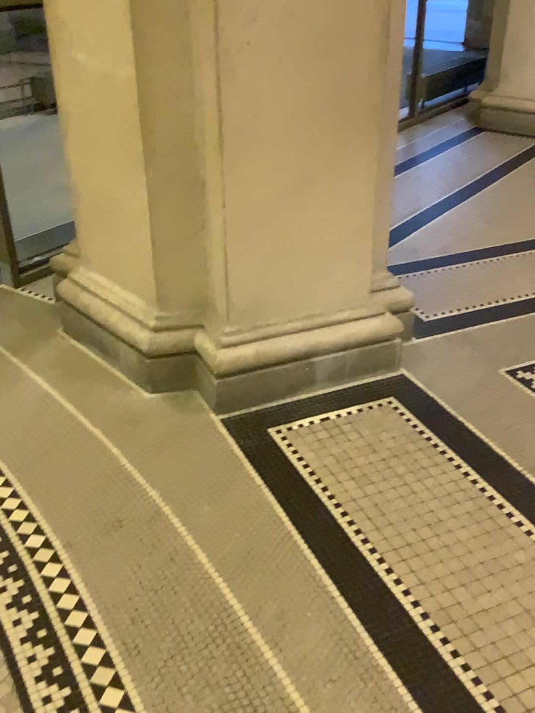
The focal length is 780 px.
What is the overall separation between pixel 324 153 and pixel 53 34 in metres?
1.02

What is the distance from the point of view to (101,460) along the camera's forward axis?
94.0 inches

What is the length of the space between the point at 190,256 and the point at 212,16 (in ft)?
2.49

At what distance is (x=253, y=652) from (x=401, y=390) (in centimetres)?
124

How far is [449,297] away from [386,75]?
1.25m

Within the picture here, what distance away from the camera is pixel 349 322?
2733 mm

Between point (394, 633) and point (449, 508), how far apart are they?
50 cm

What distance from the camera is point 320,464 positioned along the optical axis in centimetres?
237

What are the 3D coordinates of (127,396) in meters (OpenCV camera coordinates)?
(-0.48, 0.14, 2.71)

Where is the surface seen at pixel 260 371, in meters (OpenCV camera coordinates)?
(-0.02, 0.05, 2.65)

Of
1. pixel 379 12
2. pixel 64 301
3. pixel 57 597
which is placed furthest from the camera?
pixel 64 301

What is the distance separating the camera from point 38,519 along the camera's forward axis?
7.07 ft

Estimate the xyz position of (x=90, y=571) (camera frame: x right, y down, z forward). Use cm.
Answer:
(-45, 54, 198)

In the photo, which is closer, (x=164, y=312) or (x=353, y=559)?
(x=353, y=559)

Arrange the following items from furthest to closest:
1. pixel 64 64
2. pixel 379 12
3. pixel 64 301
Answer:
pixel 64 301 > pixel 64 64 > pixel 379 12

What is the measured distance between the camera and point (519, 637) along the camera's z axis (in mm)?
1777

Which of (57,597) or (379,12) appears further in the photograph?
(379,12)

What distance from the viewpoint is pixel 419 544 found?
6.72 ft

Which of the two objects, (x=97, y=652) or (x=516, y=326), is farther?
(x=516, y=326)

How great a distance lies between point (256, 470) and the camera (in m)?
2.34

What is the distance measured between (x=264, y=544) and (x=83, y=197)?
1.50 metres

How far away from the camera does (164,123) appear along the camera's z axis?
7.91 ft

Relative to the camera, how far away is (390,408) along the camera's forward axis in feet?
8.64
